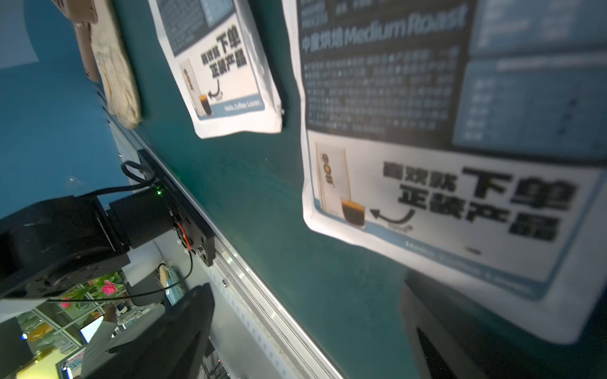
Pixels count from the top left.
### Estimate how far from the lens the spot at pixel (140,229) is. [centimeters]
26.6 cm

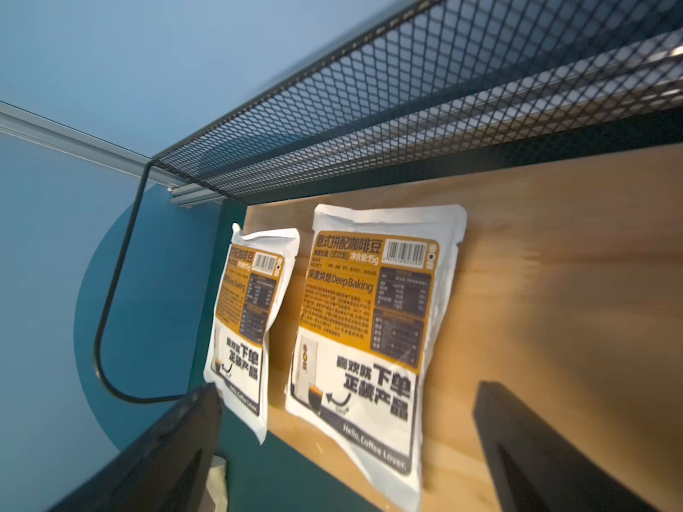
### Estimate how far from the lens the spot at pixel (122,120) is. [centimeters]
43.1 cm

